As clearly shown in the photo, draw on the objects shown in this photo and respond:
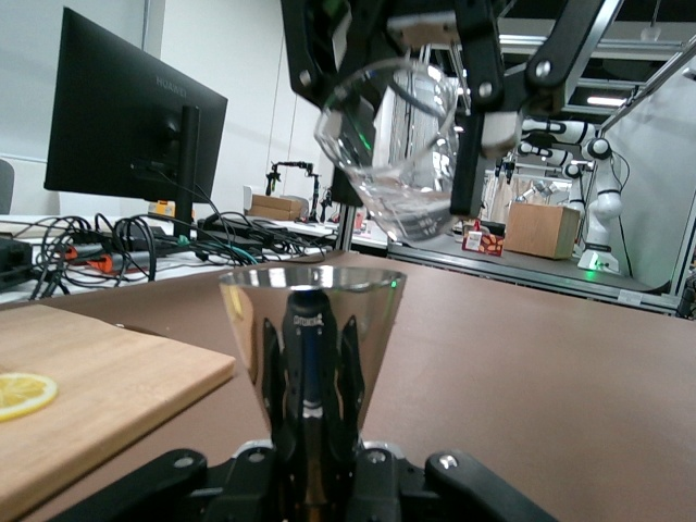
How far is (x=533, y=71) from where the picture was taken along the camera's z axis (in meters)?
0.164

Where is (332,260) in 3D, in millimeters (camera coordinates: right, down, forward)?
(-56, -14, 1193)

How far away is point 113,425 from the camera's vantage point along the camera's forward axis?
25.6cm

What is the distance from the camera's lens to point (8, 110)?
2096 mm

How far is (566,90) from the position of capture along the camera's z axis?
0.160 metres

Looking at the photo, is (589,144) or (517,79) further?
(589,144)

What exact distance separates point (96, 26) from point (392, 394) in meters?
0.842

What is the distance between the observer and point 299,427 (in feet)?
0.308

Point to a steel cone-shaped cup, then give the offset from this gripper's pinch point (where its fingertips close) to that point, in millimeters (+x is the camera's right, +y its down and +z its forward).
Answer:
(310,326), offset (2, -50, -78)

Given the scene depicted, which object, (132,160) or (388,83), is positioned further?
(132,160)

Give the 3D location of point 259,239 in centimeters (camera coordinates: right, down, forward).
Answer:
(-26.0, -7.2, 118.3)

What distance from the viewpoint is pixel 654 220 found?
2.057 metres

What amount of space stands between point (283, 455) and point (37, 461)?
19.6cm

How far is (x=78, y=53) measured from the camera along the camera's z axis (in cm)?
74.4

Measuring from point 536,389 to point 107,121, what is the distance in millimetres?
893

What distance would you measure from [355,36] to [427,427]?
28.9cm

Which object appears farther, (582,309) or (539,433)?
(582,309)

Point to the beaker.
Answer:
[392,143]

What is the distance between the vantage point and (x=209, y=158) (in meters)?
1.208
